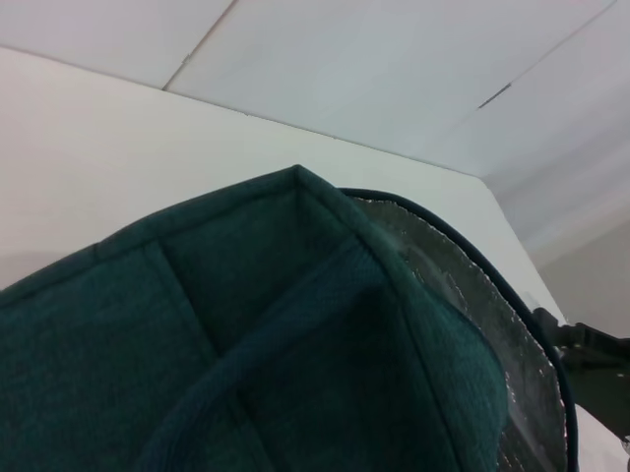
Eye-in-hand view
- foreground pick, the point at (97,102) vs the point at (590,278): The point at (97,102).
- measured depth of the point at (67,112): 40.5 centimeters.
- distance camera to the point at (584,23): 62.6 centimeters.
